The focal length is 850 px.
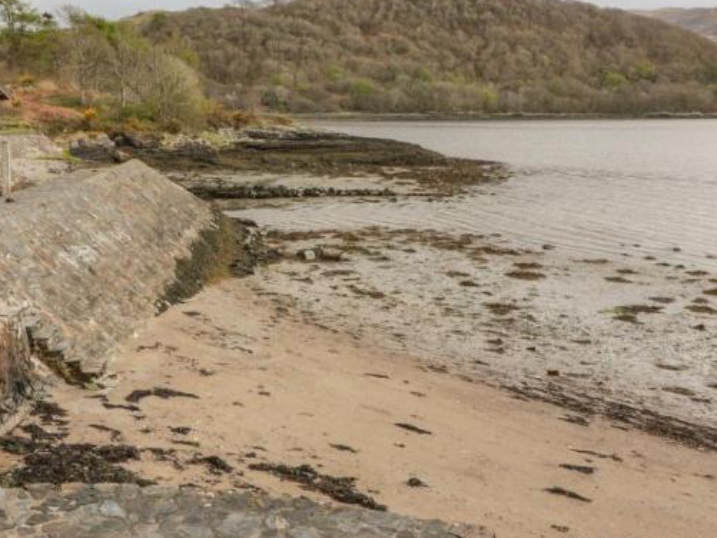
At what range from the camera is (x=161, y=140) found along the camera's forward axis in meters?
57.8

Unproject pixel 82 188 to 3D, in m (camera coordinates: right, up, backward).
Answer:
(-7.16, 2.08, -21.21)

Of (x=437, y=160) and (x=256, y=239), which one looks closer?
(x=256, y=239)

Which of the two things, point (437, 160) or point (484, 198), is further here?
point (437, 160)

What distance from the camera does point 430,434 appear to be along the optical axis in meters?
13.3

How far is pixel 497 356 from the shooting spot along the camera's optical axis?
19195mm

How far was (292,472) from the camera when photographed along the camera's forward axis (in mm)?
10516

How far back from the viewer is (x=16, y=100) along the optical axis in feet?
188

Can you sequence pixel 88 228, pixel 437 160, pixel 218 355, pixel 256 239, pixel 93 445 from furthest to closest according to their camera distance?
pixel 437 160 → pixel 256 239 → pixel 88 228 → pixel 218 355 → pixel 93 445

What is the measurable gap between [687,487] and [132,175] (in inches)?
725

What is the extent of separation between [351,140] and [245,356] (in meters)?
61.9

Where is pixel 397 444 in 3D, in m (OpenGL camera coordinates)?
(0.48, -2.46, -12.53)

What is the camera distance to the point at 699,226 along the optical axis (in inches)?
1571

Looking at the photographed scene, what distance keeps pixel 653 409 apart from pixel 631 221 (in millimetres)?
25357

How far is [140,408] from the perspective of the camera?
11733 mm

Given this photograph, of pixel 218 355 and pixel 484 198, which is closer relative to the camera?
pixel 218 355

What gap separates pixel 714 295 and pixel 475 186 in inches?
995

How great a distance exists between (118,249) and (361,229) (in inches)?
637

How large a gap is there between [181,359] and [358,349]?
4.70 meters

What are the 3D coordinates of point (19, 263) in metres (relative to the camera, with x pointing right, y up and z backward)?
(-5.94, 0.08, -14.28)

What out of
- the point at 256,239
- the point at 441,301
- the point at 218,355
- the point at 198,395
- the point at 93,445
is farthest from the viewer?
the point at 256,239

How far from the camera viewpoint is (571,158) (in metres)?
77.7

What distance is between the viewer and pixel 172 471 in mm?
9731
